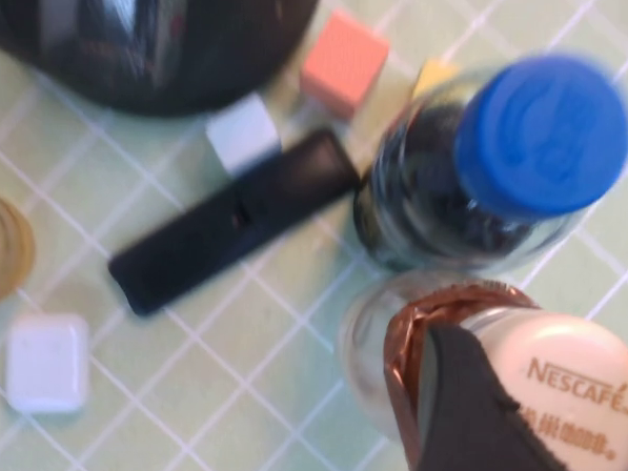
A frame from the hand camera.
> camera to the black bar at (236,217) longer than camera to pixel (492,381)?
yes
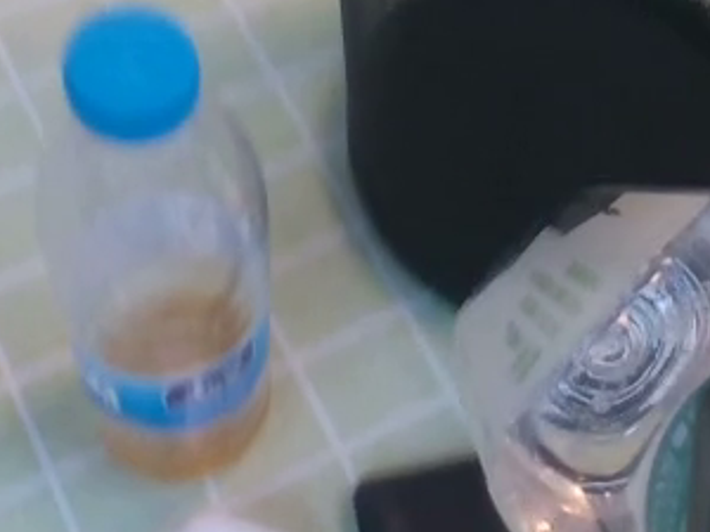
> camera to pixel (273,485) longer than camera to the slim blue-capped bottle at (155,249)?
yes
